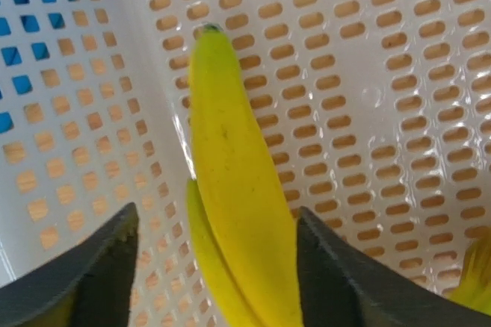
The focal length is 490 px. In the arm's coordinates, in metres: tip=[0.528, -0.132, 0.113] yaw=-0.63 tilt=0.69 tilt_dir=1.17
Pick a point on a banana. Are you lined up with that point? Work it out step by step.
Banana: at (238, 183)
Spot straight below the gripper: (234, 189)
Offset right in the picture: about 0.000 m
Offset up in the picture: about 0.001 m
Picture right, in the arm's axes = (cos(yaw), sin(yaw)) = (cos(-0.63), sin(-0.63)) = (0.808, -0.589)
Picture up, in the arm's axes = (-sin(yaw), cos(yaw)) = (0.589, 0.808)
Move = offset right * picture right + offset up * picture up = 0.000 * (0.808, -0.589) + 0.001 * (0.589, 0.808) = (0.001, 0.001) m
New position = tip + move = (0.528, -0.132) + (0.001, 0.001) = (0.529, -0.131) m
Length of the move = sqrt(0.001^2 + 0.001^2) = 0.001 m
Lined up (within 0.02 m)? 0.001 < 0.02, so yes
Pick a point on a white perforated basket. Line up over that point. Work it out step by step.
White perforated basket: at (454, 15)
Spot straight below the gripper: (234, 189)
Offset right in the picture: about 0.083 m
Offset up in the picture: about 0.066 m
Picture right, in the arm's axes = (cos(yaw), sin(yaw)) = (cos(-0.63), sin(-0.63)) = (0.808, -0.589)
Picture up, in the arm's axes = (-sin(yaw), cos(yaw)) = (0.589, 0.808)
Move = offset right * picture right + offset up * picture up = 0.083 * (0.808, -0.589) + 0.066 * (0.589, 0.808) = (0.106, 0.004) m
New position = tip + move = (0.528, -0.132) + (0.106, 0.004) = (0.634, -0.128) m
Length of the move = sqrt(0.106^2 + 0.004^2) = 0.106 m
Already lined up (within 0.02 m)? 0.106 >= 0.02, so no
